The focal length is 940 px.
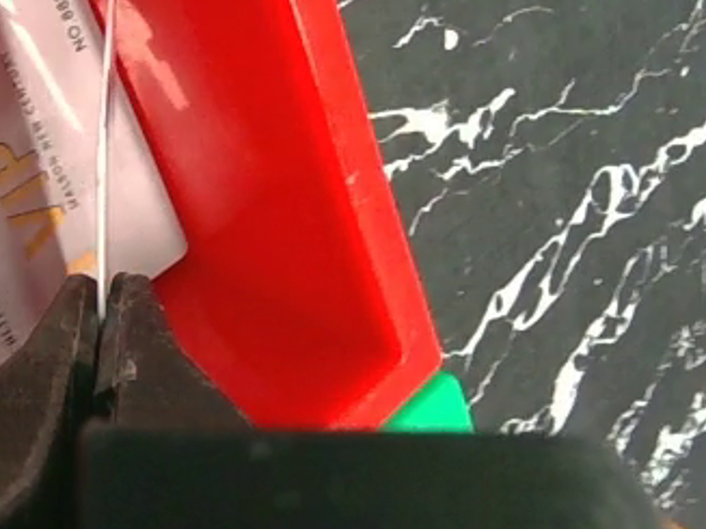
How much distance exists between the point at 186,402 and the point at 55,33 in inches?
4.70

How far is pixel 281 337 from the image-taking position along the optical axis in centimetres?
19.9

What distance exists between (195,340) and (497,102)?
0.14m

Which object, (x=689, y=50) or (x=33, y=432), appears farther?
(x=689, y=50)

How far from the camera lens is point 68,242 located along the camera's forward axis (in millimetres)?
199

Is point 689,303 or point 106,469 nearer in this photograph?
point 106,469

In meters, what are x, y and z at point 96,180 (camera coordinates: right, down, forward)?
(-0.056, -0.018, 0.199)

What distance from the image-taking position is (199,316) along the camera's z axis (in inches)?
8.37

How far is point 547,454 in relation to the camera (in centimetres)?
3.6

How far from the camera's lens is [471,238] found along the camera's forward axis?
317 mm

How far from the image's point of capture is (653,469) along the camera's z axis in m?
0.45

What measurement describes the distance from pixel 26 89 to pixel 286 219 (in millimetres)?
60

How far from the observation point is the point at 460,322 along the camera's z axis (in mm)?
326

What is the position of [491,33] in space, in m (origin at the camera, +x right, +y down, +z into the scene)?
(0.041, -0.071, 0.296)

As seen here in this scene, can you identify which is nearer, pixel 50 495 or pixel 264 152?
pixel 50 495

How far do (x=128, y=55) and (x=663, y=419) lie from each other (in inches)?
12.78

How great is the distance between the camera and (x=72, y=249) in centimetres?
20.0
